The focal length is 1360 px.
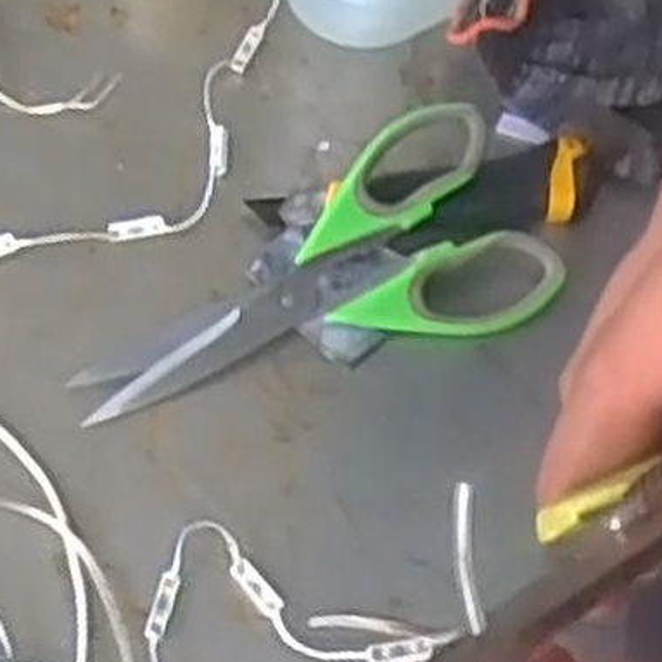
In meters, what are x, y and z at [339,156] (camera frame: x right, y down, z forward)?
(0.004, -0.087, 0.669)

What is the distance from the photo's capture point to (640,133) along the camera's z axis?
672mm

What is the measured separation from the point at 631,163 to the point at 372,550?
23.0 centimetres

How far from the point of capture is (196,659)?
21.90 inches

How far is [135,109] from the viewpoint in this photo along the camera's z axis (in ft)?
2.199

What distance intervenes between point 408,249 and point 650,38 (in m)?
0.175

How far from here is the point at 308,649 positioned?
1.831ft

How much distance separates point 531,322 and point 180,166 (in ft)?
0.607

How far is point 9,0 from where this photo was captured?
712 mm

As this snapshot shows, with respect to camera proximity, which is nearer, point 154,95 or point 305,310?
point 305,310

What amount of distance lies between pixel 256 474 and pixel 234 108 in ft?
0.646

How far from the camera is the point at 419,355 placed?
62.2cm

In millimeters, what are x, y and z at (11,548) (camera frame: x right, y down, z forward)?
(-132, 89, 573)

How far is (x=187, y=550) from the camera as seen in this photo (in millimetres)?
575

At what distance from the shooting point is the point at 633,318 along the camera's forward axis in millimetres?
235

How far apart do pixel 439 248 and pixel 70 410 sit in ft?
0.596

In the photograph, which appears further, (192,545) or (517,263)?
(517,263)

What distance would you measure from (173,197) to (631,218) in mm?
223

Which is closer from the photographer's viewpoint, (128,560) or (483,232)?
(128,560)

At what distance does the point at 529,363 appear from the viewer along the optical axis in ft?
2.033

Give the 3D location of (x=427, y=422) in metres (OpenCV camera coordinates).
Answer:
(0.043, 0.040, 0.608)
